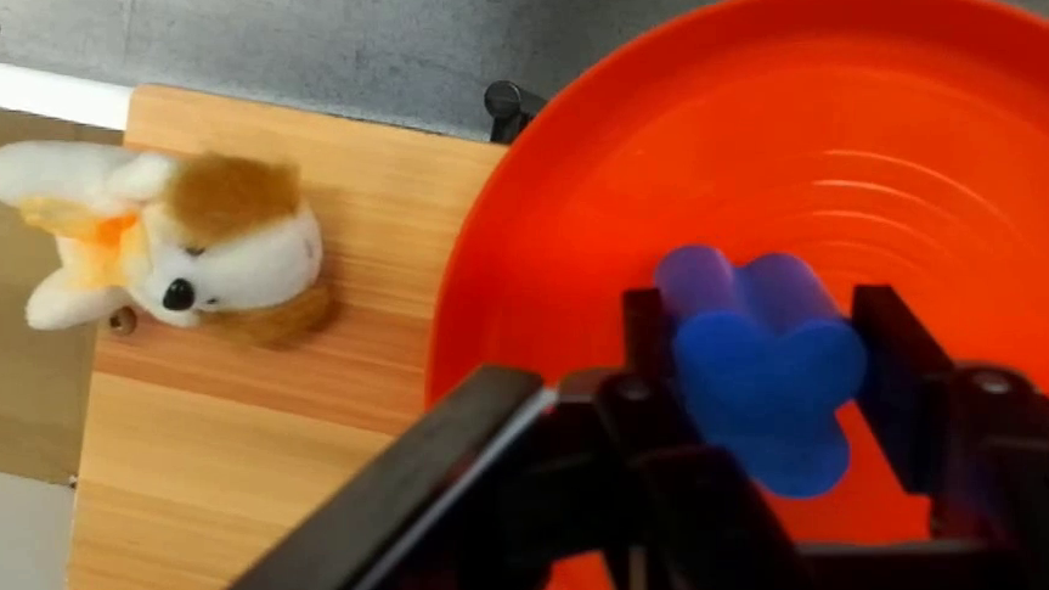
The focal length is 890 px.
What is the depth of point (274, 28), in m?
0.765
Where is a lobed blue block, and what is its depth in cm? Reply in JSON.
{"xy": [770, 382], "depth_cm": 15.4}
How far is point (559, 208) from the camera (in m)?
0.206
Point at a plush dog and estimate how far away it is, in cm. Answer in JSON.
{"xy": [158, 235], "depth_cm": 18.9}
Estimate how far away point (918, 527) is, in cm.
20.3
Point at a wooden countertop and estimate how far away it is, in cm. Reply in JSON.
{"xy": [231, 468], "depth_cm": 22.3}
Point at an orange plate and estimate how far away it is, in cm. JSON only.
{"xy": [1043, 200], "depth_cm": 18.8}
